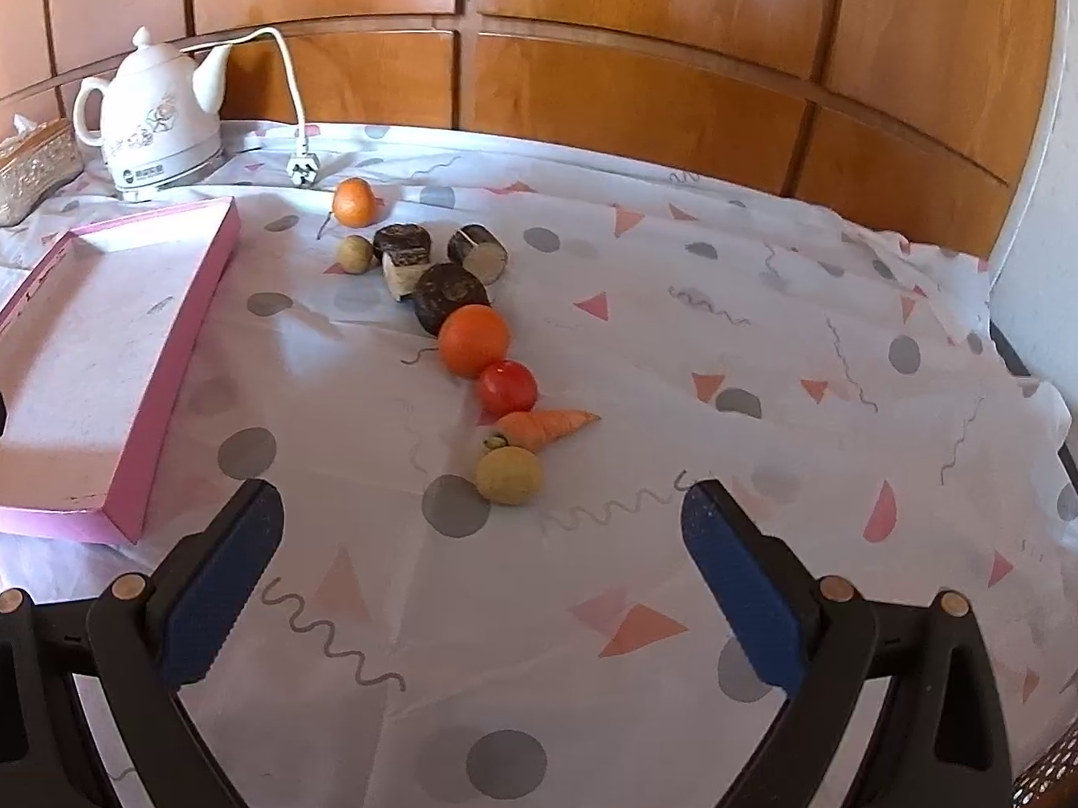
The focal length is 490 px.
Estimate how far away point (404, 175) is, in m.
0.474
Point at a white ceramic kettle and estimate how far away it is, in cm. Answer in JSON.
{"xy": [159, 123], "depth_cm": 41.1}
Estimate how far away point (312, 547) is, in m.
0.183
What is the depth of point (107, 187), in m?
0.484
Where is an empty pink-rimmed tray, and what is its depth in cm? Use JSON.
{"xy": [203, 291], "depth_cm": 28.2}
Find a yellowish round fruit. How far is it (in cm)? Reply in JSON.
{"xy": [510, 476], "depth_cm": 20.3}
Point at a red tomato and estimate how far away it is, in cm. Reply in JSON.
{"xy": [508, 387], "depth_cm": 24.2}
